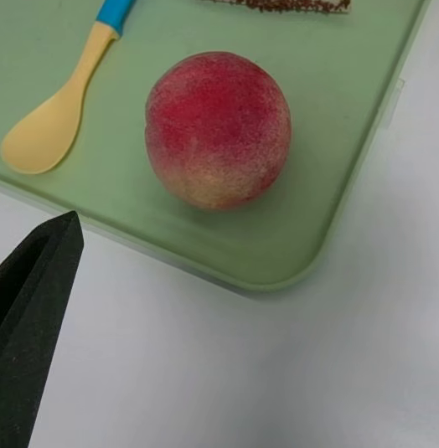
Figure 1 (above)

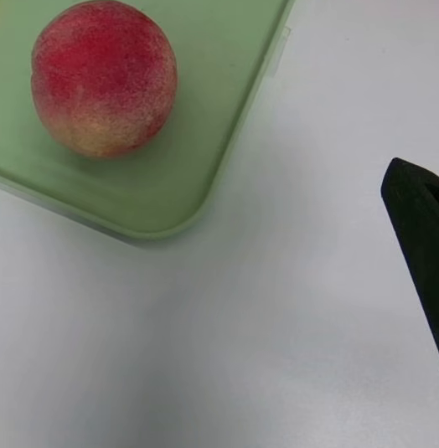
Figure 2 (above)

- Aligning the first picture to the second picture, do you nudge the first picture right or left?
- left
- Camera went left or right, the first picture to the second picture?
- right
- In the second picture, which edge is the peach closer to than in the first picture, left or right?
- left
